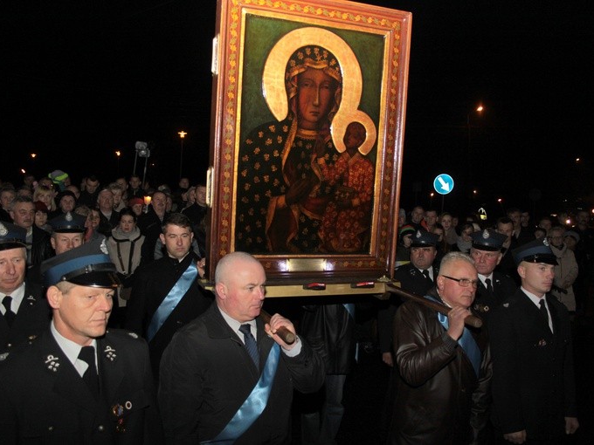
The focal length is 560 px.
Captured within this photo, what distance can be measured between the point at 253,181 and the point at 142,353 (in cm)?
138

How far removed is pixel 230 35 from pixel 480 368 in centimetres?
286

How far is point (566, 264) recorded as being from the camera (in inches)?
348

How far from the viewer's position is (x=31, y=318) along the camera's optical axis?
3806 millimetres

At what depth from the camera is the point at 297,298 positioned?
4859mm

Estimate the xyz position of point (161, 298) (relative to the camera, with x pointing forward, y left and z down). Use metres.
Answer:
(4.70, 1.14, 0.64)

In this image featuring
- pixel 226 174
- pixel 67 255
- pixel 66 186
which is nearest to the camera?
pixel 67 255

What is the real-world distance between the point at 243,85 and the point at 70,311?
1795mm

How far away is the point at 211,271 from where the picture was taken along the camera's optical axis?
3.67 m

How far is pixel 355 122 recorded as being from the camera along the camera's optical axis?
3972mm

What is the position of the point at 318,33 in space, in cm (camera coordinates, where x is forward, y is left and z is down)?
(377, -14, -127)

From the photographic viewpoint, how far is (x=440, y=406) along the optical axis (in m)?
3.68

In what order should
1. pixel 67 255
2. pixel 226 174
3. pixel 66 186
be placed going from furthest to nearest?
pixel 66 186 → pixel 226 174 → pixel 67 255

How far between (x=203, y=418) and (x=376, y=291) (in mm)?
1635

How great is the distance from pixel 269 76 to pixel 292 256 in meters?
1.23

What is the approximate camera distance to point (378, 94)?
4003 mm

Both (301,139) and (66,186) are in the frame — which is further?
(66,186)

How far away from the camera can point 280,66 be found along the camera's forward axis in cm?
370

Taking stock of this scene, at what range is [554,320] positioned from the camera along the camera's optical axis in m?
4.42

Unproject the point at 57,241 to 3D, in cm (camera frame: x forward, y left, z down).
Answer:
(544, 233, 18)

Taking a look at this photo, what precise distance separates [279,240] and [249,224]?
0.26m

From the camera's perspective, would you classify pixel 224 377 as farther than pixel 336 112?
No

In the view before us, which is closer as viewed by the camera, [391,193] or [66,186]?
[391,193]
